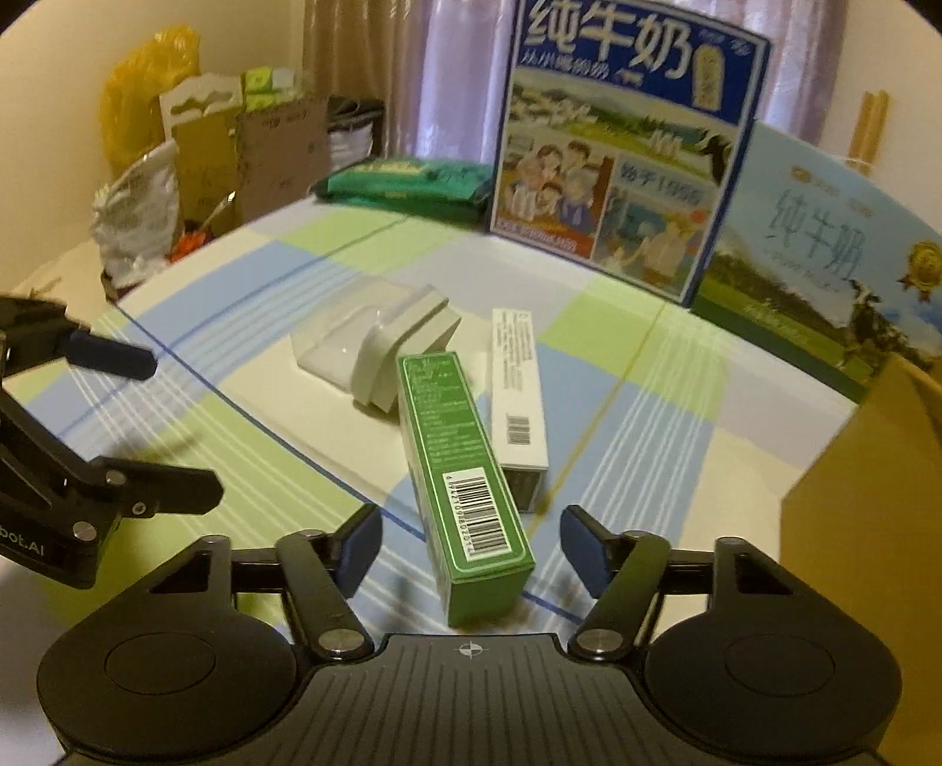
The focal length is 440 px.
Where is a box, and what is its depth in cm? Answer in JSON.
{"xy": [478, 549], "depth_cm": 14.4}
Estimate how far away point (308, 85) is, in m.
1.019
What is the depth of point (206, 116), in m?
0.770
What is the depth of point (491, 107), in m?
1.159
